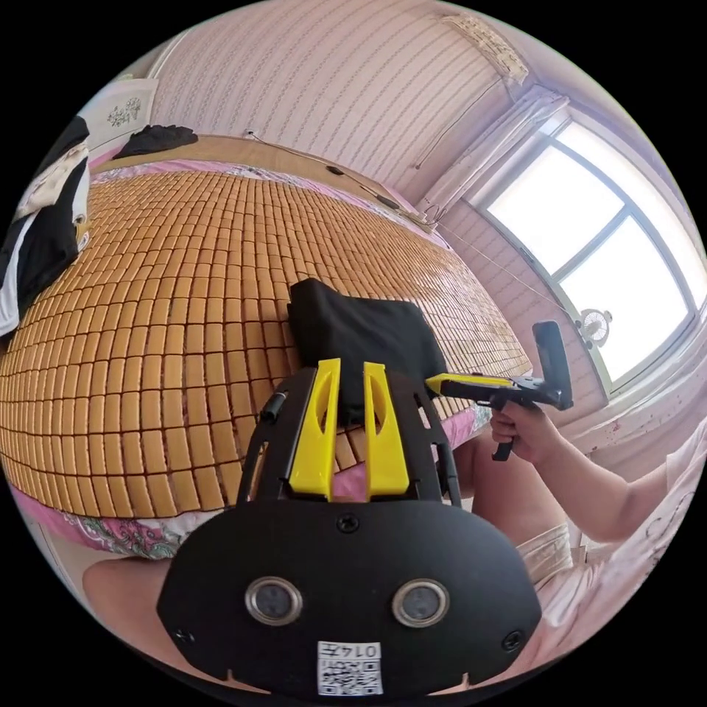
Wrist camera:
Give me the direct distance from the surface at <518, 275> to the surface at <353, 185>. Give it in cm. 150.2 cm
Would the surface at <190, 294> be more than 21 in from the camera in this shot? no
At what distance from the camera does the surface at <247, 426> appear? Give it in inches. 7.8 in
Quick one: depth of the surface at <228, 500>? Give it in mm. 150 mm
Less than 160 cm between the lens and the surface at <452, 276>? yes
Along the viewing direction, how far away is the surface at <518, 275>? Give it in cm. 136.9 cm
